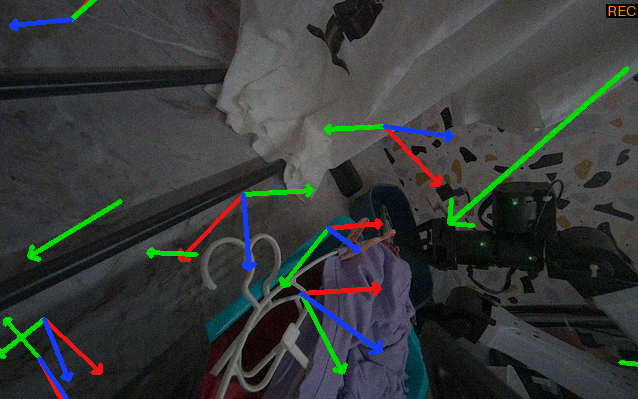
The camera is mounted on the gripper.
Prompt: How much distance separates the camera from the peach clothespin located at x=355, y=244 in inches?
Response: about 10.6 inches

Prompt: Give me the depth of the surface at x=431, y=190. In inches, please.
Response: about 27.8 inches

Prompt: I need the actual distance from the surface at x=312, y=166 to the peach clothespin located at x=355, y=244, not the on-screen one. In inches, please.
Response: about 7.5 inches

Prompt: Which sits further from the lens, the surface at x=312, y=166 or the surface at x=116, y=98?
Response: the surface at x=312, y=166

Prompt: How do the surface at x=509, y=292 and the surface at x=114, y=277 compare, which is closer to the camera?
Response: the surface at x=114, y=277

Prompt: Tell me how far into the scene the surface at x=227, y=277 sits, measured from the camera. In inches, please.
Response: about 11.4 inches

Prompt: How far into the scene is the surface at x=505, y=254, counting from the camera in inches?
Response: about 13.4 inches

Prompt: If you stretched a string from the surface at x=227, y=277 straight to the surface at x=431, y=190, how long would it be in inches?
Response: about 25.6 inches

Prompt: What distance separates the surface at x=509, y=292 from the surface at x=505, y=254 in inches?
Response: about 19.6 inches

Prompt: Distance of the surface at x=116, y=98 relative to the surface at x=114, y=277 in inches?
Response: about 7.8 inches

